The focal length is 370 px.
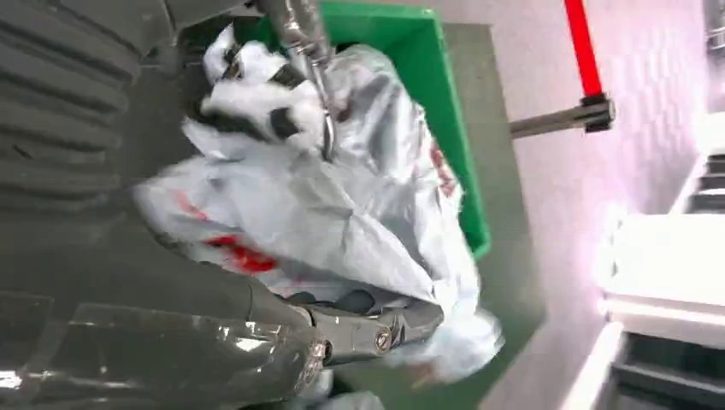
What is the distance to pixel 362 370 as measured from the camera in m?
0.515
